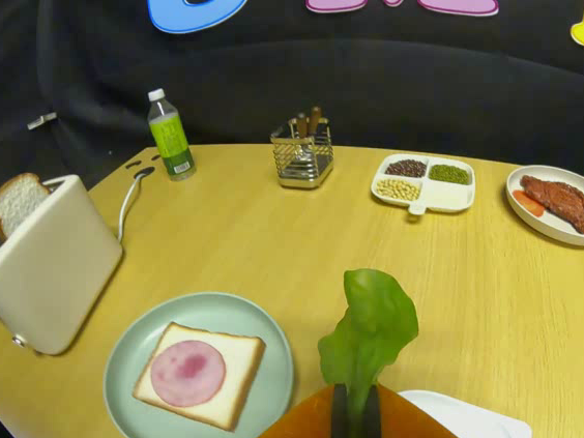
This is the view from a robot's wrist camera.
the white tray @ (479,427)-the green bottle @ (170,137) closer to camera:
The white tray.
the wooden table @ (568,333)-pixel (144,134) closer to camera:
The wooden table @ (568,333).
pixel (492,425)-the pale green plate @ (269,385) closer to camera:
Pixel (492,425).
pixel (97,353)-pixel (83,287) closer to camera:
Pixel (97,353).
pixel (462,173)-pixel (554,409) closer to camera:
Pixel (554,409).
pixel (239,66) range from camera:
68.5cm.
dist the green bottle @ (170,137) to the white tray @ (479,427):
68.8cm.
